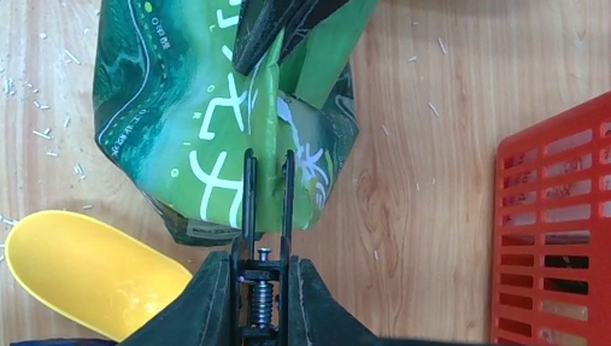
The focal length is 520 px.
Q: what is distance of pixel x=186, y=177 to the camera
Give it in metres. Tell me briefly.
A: The depth of pixel x=186, y=177 is 0.204 m.
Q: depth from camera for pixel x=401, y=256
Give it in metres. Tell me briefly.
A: The camera depth at pixel x=401, y=256 is 0.396 m.
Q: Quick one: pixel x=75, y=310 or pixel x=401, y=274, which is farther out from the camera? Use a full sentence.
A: Measured from the camera, the farther of pixel x=401, y=274 and pixel x=75, y=310 is pixel x=401, y=274.
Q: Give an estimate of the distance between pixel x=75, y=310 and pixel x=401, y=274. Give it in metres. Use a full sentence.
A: The vector from pixel x=75, y=310 to pixel x=401, y=274 has a length of 0.234 m.
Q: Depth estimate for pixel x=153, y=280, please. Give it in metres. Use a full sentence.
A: The distance from the camera to pixel x=153, y=280 comes out to 0.318 m.
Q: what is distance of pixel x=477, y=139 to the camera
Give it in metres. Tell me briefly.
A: Pixel x=477, y=139 lies at roughly 0.423 m from the camera.
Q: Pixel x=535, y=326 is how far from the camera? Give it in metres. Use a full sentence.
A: The estimated depth of pixel x=535, y=326 from the camera is 0.345 m.
